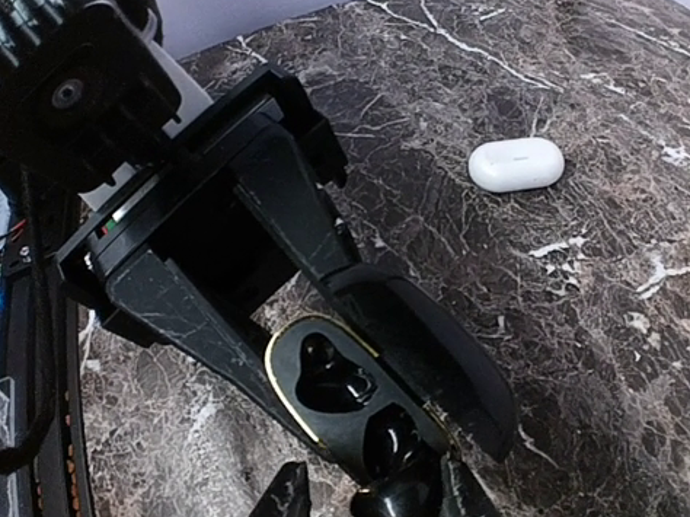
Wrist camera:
Relative to the camera, the surface at [184, 348] sits at a depth of 12 cm.
The z-distance from the camera to the surface at [616, 415] is 22 cm.
The actual distance between the surface at [160, 222] and the surface at [198, 25] is close to 51 cm.
The depth at the surface at [198, 25] is 54 cm.
The distance from the camera to the surface at [470, 358] is 9 cm.
The surface at [332, 28] appears at a camera distance of 51 cm.
Measured in 3D, the distance from the surface at [470, 358] to the surface at [616, 415] is 19 cm.
